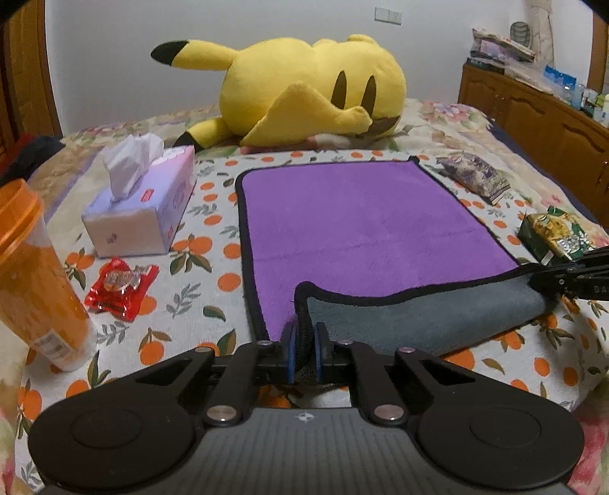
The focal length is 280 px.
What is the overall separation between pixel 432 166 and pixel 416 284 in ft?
1.021

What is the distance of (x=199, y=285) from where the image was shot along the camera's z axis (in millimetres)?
229

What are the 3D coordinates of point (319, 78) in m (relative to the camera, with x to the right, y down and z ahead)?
(0.023, -0.343, 0.445)

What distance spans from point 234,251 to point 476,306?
21.9cm

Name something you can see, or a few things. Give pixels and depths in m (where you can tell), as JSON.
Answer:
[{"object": "tissue box", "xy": [141, 205], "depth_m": 0.221}, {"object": "orange cup", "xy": [34, 281]}, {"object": "red wrapper", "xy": [122, 289], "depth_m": 0.203}, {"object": "yellow plush", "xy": [305, 91], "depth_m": 0.378}, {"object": "orange-print cloth", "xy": [213, 266], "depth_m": 0.247}]

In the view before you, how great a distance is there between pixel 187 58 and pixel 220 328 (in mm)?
480

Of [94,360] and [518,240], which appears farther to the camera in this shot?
[518,240]

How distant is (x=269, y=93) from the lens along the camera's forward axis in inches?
16.60

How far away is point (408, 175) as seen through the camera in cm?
39.6

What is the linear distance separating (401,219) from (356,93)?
1.037 feet

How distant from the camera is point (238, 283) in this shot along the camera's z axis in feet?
0.768

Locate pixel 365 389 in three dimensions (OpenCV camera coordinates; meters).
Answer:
(0.016, 0.034, 0.070)

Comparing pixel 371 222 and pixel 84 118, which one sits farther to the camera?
pixel 84 118

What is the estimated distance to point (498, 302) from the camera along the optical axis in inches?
7.83

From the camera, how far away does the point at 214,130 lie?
0.505 metres

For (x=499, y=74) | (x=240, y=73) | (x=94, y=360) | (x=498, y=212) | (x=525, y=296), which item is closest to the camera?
(x=94, y=360)

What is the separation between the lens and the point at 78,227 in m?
0.297

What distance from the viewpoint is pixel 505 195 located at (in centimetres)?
40.1
